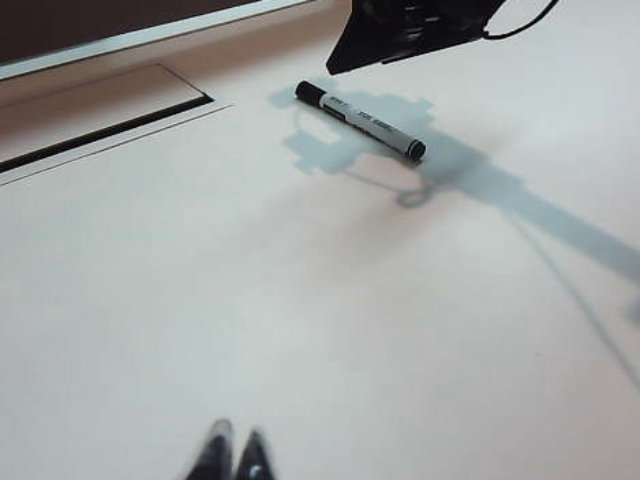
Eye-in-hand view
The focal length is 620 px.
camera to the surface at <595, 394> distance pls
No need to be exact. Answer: 352 millimeters.
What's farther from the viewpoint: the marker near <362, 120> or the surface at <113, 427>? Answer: The marker near <362, 120>.
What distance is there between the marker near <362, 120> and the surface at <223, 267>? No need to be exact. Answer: 212 millimeters.
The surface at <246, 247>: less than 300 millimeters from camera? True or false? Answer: False.
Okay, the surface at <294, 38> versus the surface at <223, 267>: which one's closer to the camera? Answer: The surface at <223, 267>.
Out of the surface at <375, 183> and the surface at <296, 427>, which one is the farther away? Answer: The surface at <375, 183>.
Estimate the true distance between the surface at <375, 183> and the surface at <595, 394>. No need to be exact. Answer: 217 millimeters.
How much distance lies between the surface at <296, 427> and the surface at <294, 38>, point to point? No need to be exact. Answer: 490 millimeters.
